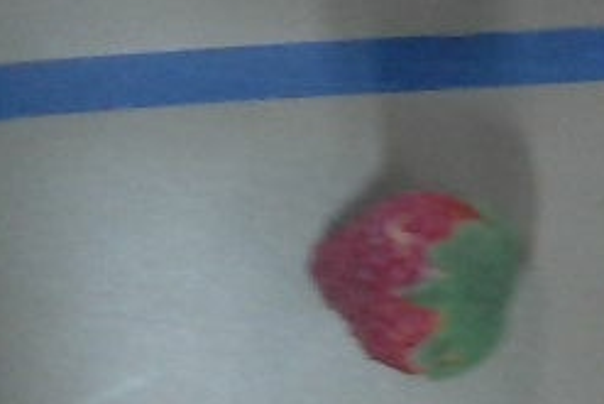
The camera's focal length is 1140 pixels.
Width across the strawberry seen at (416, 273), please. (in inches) My estimate is 1.2 inches.
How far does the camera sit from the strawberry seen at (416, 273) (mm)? About 183 millimeters.
